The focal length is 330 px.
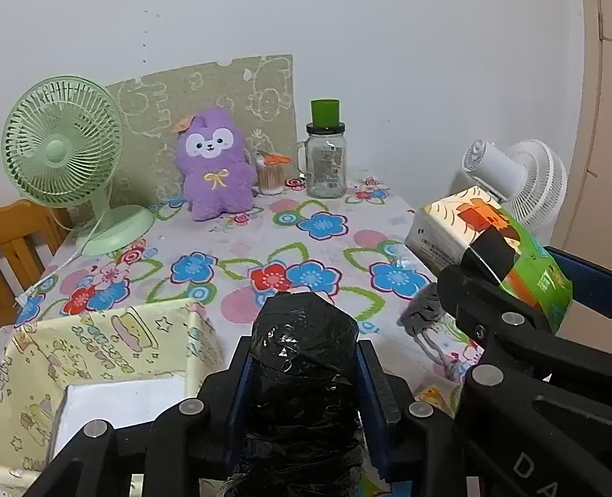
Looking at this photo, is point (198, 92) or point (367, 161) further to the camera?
point (367, 161)

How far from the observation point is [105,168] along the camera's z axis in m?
0.428

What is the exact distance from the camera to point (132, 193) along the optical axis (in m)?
0.645

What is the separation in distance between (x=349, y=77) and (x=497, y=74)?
46.1 centimetres

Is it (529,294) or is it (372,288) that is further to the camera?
(372,288)

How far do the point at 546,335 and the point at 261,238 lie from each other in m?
0.463

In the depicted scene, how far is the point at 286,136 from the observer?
0.681 m

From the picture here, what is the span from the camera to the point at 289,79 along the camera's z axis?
0.618m

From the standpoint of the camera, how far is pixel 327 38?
0.586m

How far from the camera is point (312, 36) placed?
0.575 m

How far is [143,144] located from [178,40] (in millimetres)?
232

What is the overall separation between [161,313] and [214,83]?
0.522 metres

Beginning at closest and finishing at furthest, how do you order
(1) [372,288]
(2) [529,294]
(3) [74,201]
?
(2) [529,294], (1) [372,288], (3) [74,201]

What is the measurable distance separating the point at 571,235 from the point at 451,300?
4.293 ft

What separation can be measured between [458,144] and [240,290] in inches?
28.62

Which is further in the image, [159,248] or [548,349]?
[159,248]

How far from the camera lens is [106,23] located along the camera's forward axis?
1.436ft

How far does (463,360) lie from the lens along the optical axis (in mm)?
288

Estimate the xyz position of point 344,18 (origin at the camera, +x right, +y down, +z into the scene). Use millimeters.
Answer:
(84, -496, 566)

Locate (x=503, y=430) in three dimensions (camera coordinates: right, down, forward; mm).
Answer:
(38, 34, 47)

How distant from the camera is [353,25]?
1.897ft

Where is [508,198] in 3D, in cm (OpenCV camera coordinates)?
(50.9, -13.2, 69.6)

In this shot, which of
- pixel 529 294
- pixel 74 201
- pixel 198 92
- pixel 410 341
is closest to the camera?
pixel 529 294
